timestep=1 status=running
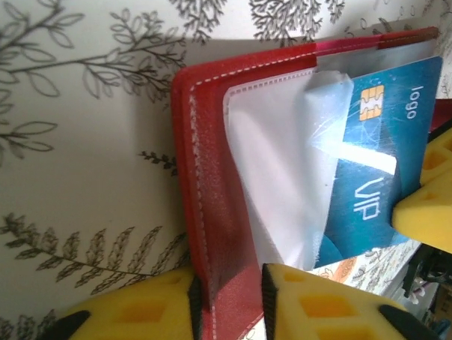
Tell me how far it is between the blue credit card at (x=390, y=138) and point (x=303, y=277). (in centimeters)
6.6

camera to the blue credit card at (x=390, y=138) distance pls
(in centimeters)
10.8

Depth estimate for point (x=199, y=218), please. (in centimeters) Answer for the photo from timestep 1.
7.6

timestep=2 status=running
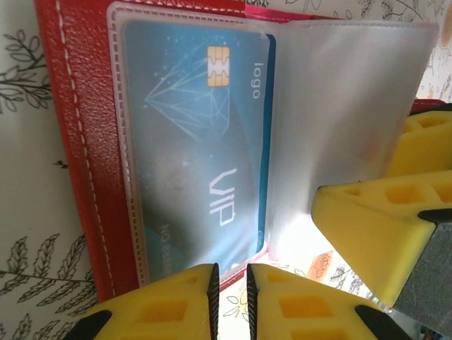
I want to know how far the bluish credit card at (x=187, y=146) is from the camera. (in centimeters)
8.4

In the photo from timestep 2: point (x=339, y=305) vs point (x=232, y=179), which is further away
point (x=232, y=179)

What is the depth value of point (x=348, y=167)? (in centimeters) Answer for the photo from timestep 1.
10.5

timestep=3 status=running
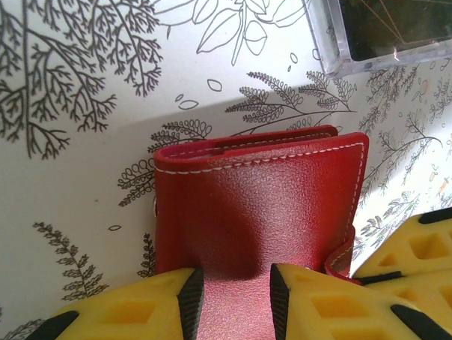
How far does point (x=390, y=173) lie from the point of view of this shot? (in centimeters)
18.0

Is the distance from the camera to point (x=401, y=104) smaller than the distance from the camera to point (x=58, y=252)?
no

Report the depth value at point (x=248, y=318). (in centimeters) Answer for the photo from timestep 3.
10.8

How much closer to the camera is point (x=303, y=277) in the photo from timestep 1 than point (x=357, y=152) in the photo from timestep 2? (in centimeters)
3.5

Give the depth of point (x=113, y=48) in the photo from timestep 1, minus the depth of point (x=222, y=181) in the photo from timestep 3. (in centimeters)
-2.3

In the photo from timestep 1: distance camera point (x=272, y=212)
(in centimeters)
9.5

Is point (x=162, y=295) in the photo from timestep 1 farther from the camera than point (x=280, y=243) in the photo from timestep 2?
no

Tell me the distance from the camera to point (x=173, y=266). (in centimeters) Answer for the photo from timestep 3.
8.6

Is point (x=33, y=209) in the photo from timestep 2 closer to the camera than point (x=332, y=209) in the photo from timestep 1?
yes

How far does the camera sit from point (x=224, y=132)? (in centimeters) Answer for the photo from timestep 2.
9.3

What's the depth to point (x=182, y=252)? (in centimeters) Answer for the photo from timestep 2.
9.4

